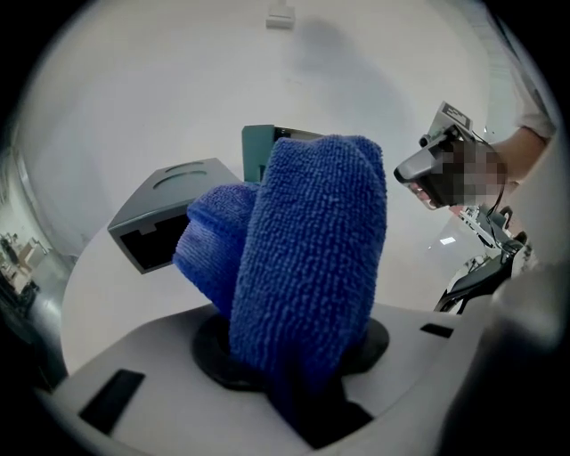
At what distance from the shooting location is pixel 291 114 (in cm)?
38.1

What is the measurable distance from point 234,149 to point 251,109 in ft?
0.481

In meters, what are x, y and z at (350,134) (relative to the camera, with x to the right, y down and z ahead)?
(0.249, -0.359, 0.436)

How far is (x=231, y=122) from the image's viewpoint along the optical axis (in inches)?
14.50

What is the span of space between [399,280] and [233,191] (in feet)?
2.228

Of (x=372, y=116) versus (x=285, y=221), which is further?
(x=372, y=116)

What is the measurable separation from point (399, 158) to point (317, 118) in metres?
0.465

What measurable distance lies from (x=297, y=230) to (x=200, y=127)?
548 millimetres

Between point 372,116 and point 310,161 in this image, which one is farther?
point 372,116

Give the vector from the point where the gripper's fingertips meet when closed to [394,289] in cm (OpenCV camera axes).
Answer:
(45.6, 21.8, 34.3)

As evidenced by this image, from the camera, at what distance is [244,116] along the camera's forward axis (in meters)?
0.363

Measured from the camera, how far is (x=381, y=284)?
47.4 centimetres

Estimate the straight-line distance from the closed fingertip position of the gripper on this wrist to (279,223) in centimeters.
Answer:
7.9

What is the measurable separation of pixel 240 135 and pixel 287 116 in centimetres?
17.2

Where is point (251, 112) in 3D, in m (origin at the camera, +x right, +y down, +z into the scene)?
(-0.116, -0.376, 0.361)

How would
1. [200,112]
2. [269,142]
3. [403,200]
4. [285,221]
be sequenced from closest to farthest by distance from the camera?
1. [285,221]
2. [269,142]
3. [200,112]
4. [403,200]

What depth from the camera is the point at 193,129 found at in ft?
1.162

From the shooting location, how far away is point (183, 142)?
37.2cm

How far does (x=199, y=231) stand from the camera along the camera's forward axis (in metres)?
0.070

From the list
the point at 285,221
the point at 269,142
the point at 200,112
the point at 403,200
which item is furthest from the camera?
the point at 403,200

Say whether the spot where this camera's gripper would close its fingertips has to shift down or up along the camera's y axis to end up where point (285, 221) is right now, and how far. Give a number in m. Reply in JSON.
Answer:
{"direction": "up", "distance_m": 0.055}

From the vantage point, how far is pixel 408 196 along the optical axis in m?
0.418

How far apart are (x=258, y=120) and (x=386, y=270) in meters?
0.743

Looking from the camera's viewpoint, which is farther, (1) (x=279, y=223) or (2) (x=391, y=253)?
(2) (x=391, y=253)

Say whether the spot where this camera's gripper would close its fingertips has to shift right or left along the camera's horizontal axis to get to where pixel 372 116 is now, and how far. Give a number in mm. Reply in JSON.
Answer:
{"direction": "right", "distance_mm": 337}

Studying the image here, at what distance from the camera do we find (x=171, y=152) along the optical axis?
379mm

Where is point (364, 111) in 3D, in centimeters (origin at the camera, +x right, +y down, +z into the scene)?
(30.3, -44.4, 38.4)
